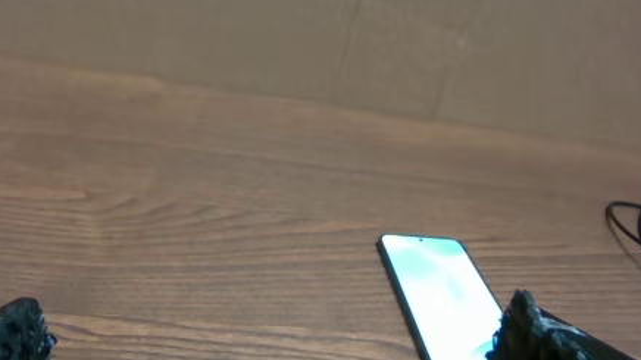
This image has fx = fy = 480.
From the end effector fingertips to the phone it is 282 mm.
